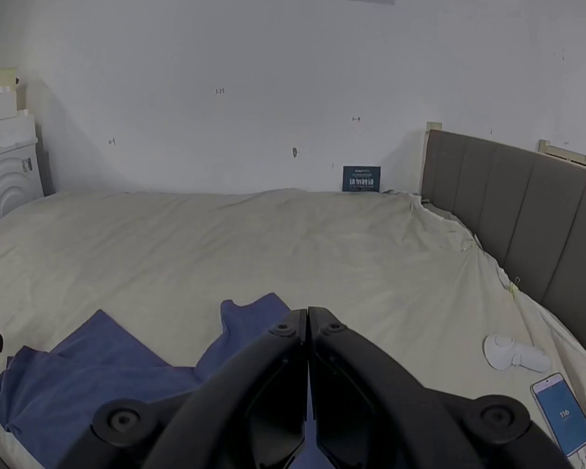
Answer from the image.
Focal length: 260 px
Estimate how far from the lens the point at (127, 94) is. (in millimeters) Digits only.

1026

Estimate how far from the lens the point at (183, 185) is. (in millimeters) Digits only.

1217

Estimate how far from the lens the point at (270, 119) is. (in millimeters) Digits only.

1071

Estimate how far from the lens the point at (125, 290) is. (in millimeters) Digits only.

514

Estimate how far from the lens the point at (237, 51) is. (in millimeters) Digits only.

941

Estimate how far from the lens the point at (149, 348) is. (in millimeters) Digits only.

396

